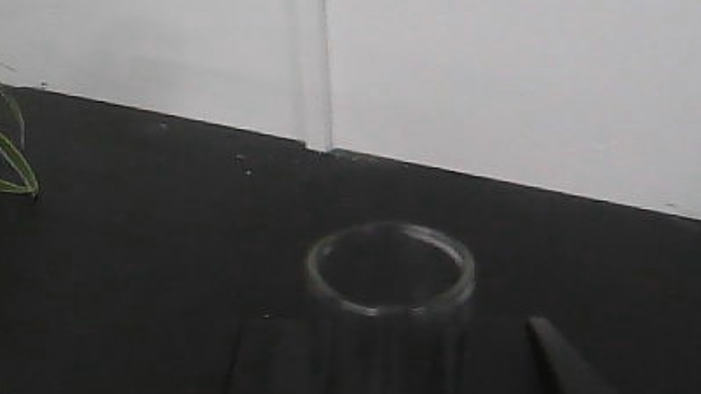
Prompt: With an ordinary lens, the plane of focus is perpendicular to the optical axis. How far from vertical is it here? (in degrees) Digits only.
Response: 30

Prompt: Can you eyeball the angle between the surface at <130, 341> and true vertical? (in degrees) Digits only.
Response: 90

